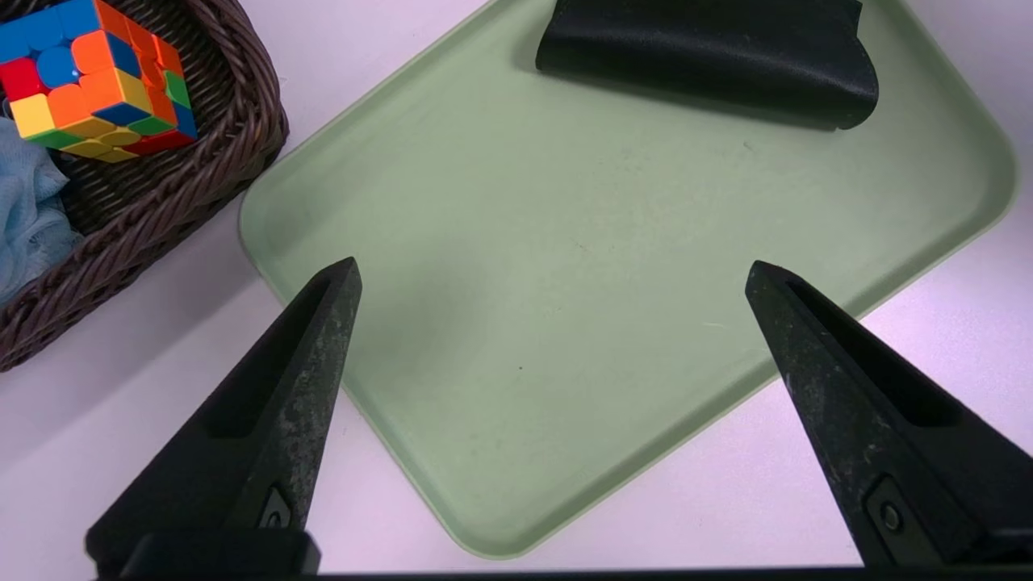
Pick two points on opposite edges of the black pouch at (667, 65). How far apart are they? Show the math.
Real size ≈ 17.2 cm
Opposite edges: (536, 65), (872, 65)
Apparent size = 872 - 536 = 336 px
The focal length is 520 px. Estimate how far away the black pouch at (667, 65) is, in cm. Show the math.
Distance from the camera = focal length · real size / apparent size = 520 · 17.2 / 336 = 26.6 cm
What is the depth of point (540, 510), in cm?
30.8
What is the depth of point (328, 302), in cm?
10.3
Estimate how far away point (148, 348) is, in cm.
32.5
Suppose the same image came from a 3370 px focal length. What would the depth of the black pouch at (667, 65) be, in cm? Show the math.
Distance from the camera = focal length · real size / apparent size = 3370 · 17.2 / 336 = 172.5 cm
